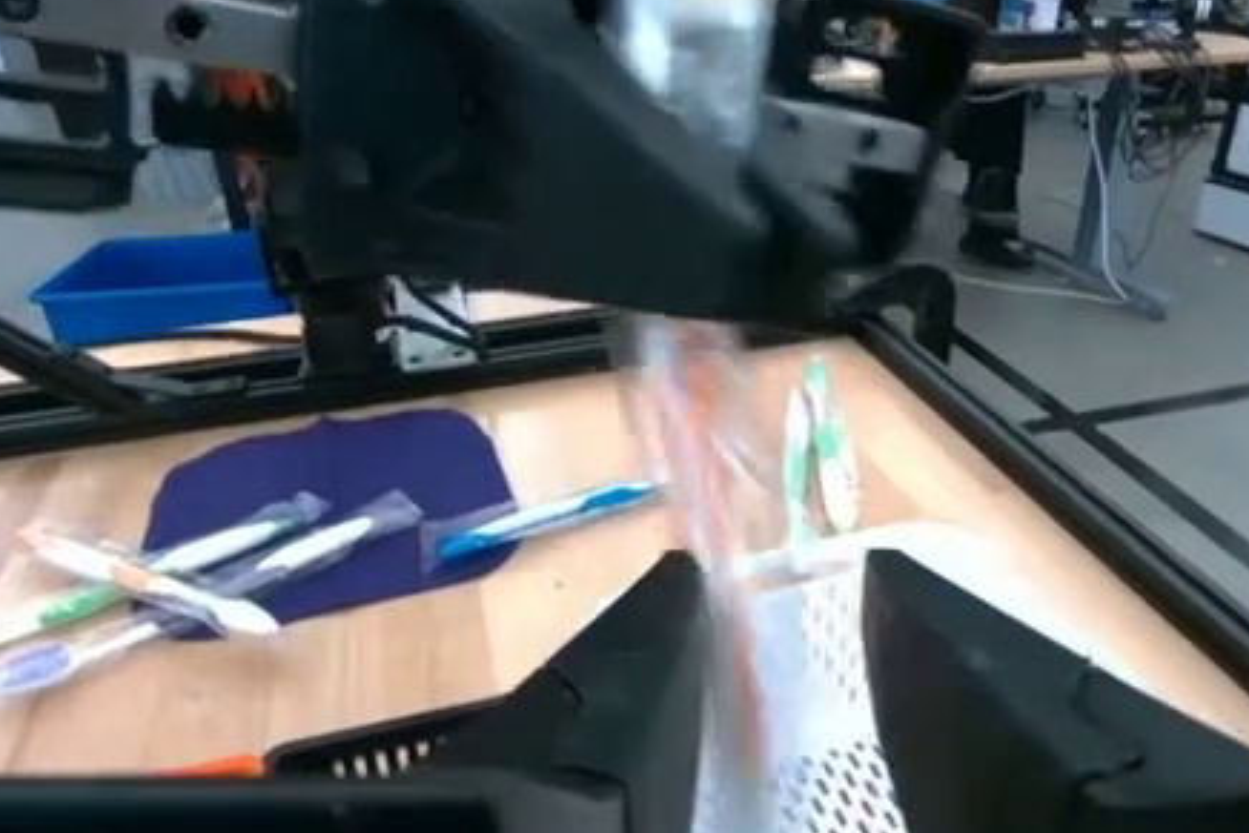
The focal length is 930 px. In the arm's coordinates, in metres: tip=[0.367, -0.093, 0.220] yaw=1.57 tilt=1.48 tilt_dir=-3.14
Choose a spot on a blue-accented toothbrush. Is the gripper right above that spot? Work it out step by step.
Blue-accented toothbrush: pixel (608, 499)
Where the gripper would land: below the image
Error right in the image ≈ -0.063 m
Error up in the image ≈ 0.348 m
Image right, in the arm's axes = (cos(yaw), sin(yaw)) = (cos(1.57), sin(1.57)) = (0.001, 1.000)
Image up, in the arm's axes = (-sin(yaw), cos(yaw)) = (-1.000, 0.001)
Move = error right × image right + error up × image up = -0.063 × (0.001, 1.000) + 0.348 × (-1.000, 0.001) = (-0.348, -0.063) m
New position = tip + move = (0.367, -0.093) + (-0.348, -0.063) = (0.019, -0.156) m
Length of the move = √((-0.348)² + (-0.063)²) = 0.354 m
Lined up (within 0.02 m)? 0.354 ≥ 0.02, so no
